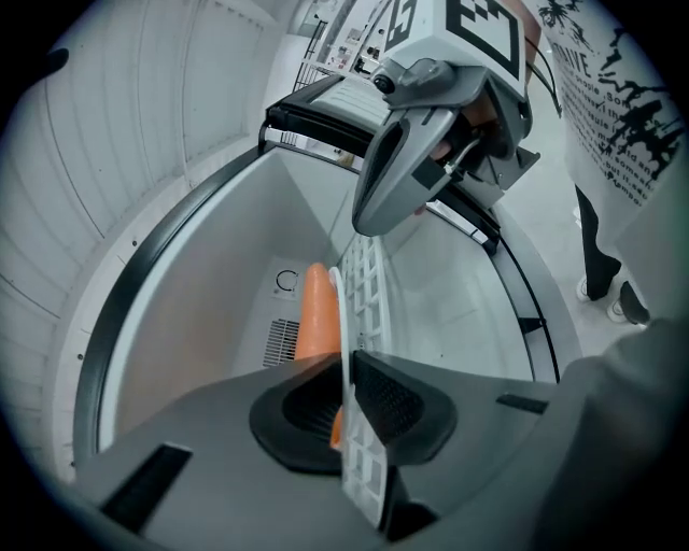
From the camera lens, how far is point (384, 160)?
12.1 centimetres

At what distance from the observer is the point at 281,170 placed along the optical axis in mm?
182

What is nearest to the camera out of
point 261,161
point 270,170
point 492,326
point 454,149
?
point 454,149

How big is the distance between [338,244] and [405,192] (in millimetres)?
205

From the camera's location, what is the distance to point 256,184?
0.142 meters

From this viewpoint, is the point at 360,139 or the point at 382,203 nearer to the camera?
the point at 382,203

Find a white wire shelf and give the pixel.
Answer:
(370, 290)

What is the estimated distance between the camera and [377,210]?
0.112 metres

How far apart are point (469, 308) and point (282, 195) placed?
15.54 inches

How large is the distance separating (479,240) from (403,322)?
0.825 ft

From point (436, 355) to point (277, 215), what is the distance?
16.76 inches

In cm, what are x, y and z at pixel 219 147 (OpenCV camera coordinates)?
(-178.8, -178.6, 158.4)

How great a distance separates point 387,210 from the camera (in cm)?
11.2

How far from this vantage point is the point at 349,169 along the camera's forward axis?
0.194 meters

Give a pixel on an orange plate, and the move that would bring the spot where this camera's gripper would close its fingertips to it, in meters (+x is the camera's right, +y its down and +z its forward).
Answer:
(315, 313), offset (-0.033, -0.020, 0.023)

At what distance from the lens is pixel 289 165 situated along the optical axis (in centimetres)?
18.3

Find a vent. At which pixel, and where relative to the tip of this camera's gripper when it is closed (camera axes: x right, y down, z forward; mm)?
(283, 342), offset (-111, 60, 137)

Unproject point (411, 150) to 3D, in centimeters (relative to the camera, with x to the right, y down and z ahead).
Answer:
(4.3, -8.1, 8.6)

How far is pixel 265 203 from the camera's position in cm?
18.1

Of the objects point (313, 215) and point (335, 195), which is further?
point (313, 215)
